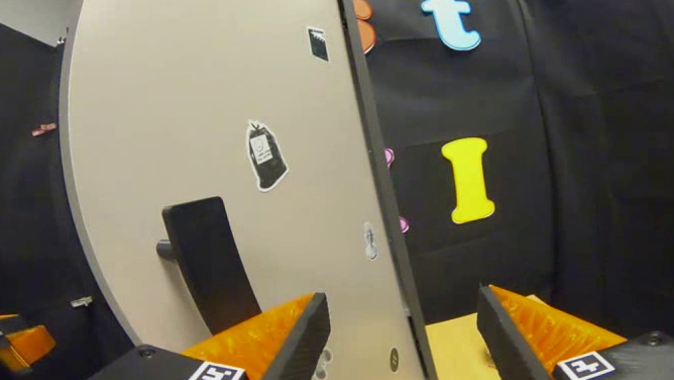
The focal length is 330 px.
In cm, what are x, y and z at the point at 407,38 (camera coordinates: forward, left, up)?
(91.5, -21.4, 54.9)

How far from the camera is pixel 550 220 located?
991mm

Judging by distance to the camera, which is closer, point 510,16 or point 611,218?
point 611,218

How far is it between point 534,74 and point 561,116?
214mm

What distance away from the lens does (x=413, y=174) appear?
39.00 inches

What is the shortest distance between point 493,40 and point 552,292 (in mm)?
1138

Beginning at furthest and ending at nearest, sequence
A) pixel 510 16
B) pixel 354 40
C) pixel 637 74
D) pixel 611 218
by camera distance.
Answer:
pixel 510 16
pixel 611 218
pixel 637 74
pixel 354 40

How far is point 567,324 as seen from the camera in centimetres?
8.5

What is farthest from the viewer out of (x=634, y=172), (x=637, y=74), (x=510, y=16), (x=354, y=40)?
(x=510, y=16)

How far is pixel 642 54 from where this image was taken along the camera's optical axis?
0.451 m

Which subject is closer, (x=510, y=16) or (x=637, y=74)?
(x=637, y=74)

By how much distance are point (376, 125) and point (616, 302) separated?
1.021 metres

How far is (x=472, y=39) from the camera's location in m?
0.911

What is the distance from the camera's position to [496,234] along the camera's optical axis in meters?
1.017

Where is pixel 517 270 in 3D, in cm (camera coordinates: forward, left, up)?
(103.4, -64.7, -36.2)

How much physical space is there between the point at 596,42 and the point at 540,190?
608 mm

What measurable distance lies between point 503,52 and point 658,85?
0.584m

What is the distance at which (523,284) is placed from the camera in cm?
104.2

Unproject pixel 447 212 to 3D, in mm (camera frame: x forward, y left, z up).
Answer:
(1011, -357, -91)

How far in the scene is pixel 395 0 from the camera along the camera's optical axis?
89.4cm

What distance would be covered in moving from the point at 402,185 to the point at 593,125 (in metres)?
0.643

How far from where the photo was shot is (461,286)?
1058mm

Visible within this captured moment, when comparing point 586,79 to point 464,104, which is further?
point 464,104
